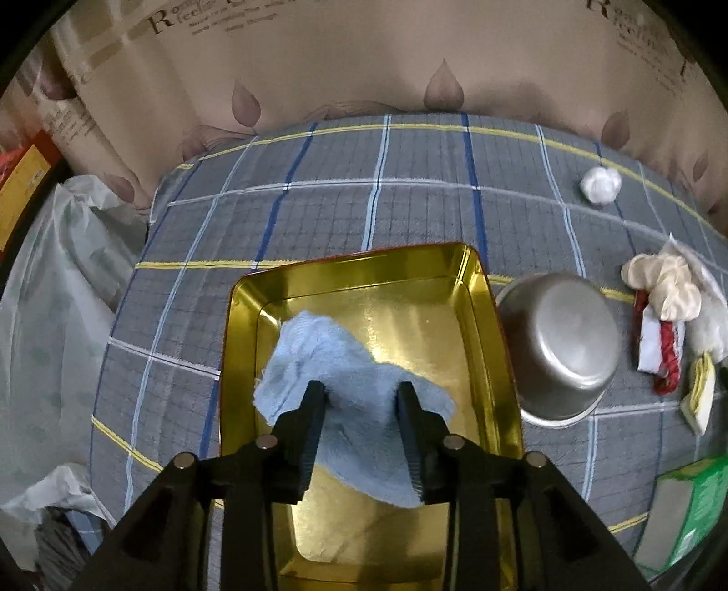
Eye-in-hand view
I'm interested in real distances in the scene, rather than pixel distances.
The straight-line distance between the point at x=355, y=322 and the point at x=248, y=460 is 15.1 centimeters.
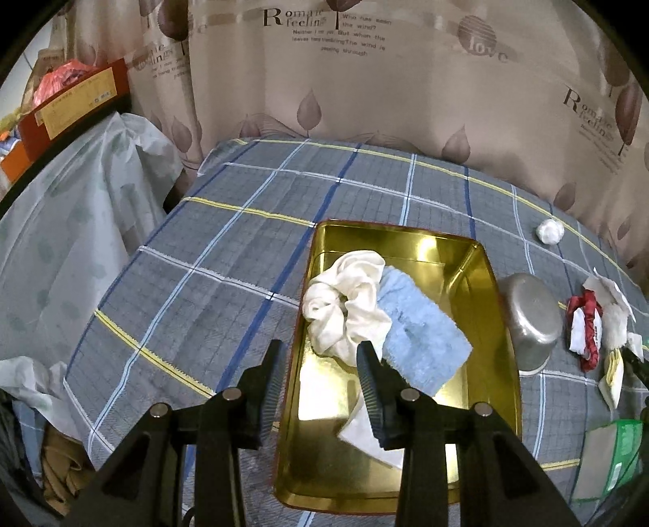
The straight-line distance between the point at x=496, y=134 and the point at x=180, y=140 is 61.7 centimeters.
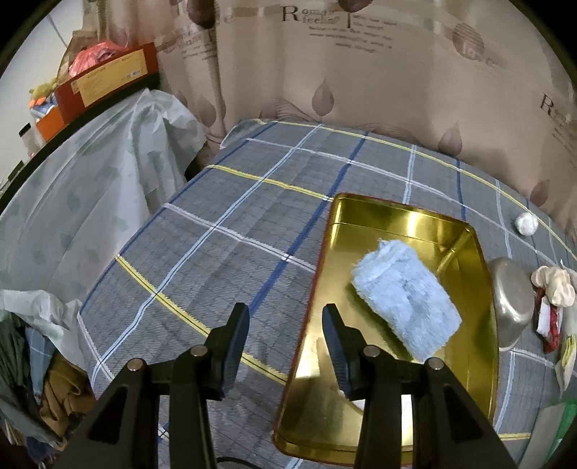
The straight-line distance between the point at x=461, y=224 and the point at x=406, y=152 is 22.6 centimeters.
